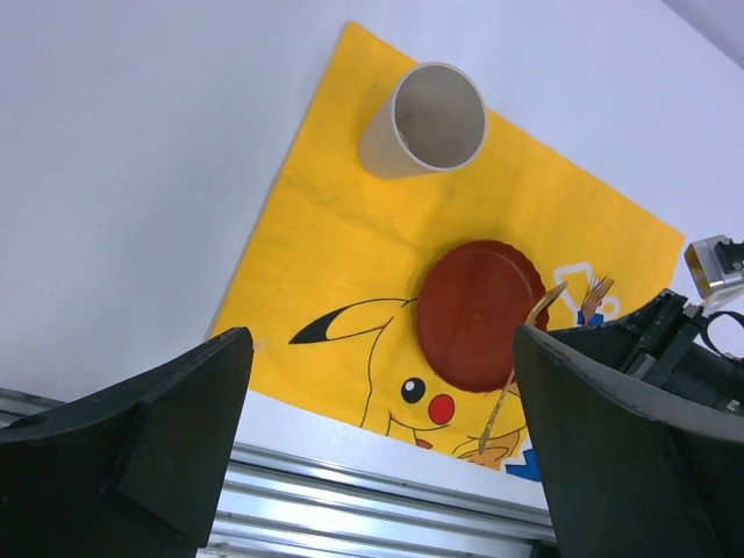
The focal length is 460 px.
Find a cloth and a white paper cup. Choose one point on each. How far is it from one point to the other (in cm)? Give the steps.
Cloth: pixel (344, 244), depth ≈ 47.1 cm
White paper cup: pixel (430, 127), depth ≈ 44.2 cm
Difference in the image plane ≈ 14.1 cm
Depth difference = 47.1 - 44.2 = 2.9 cm
Distance = √(difference in the image plane² + depth difference²) = √(14.1² + 2.9²) = 14.4 cm
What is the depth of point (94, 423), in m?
0.07
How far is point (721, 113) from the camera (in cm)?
66.9
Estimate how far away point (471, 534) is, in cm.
54.3
